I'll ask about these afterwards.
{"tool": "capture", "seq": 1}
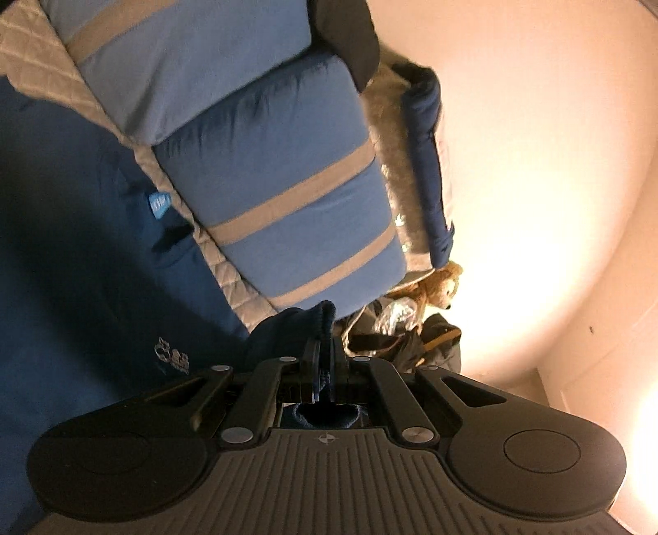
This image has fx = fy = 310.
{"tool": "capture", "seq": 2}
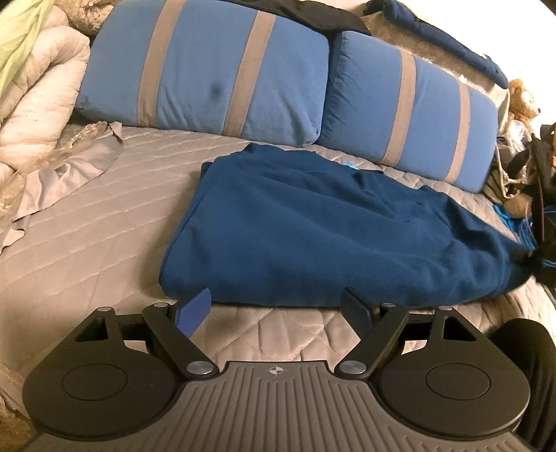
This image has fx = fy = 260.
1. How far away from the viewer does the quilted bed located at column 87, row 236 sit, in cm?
Approx. 23.4 cm.
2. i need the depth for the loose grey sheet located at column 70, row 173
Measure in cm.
Approx. 29.0 cm.
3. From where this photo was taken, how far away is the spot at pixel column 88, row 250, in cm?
Approx. 22.1 cm.
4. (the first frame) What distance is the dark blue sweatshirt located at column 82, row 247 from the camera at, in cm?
Approx. 21.8 cm.
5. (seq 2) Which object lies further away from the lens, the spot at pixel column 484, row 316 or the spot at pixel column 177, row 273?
The spot at pixel column 484, row 316.
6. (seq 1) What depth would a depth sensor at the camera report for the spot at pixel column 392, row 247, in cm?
Approx. 67.5 cm.
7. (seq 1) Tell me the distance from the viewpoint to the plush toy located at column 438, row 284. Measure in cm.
Approx. 105.8 cm.
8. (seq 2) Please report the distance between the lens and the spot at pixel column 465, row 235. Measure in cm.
Approx. 34.7 cm.
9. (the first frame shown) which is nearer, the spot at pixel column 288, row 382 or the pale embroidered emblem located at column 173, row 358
The spot at pixel column 288, row 382.
